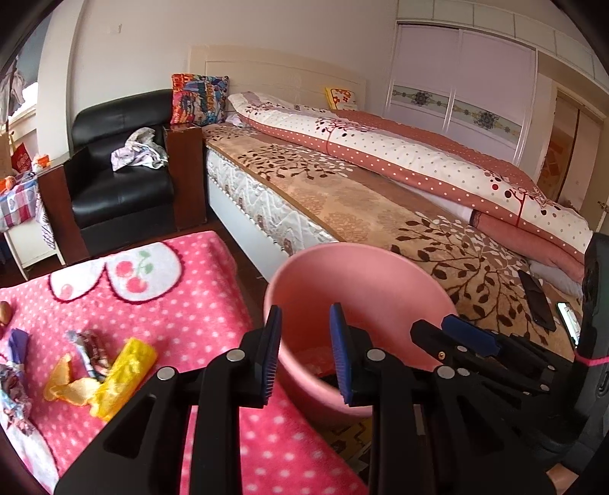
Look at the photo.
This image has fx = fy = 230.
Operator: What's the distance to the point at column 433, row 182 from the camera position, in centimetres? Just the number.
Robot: 49.0
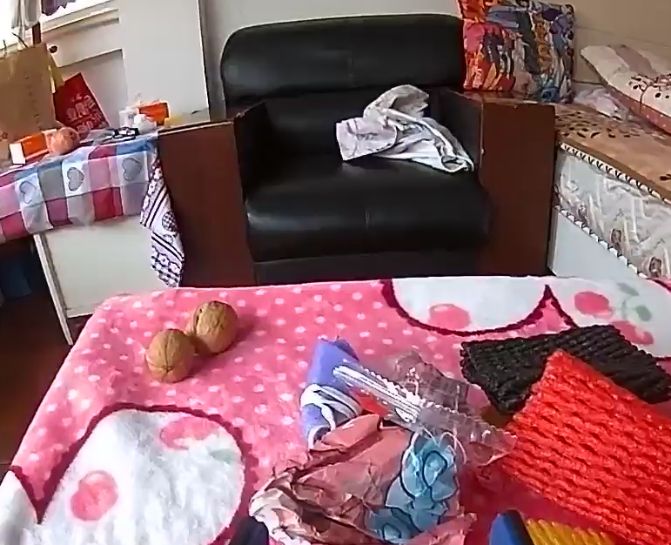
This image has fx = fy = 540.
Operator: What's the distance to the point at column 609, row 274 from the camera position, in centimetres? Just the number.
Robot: 100.7
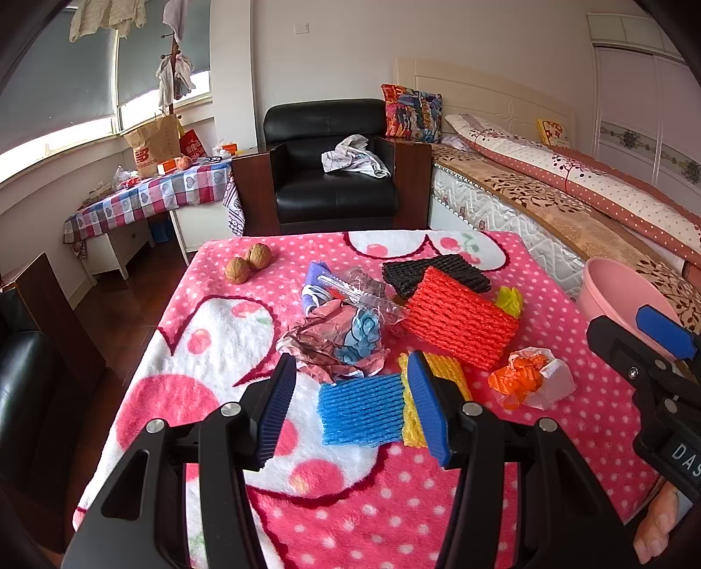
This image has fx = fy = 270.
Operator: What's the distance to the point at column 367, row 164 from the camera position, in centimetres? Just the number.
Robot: 123.0
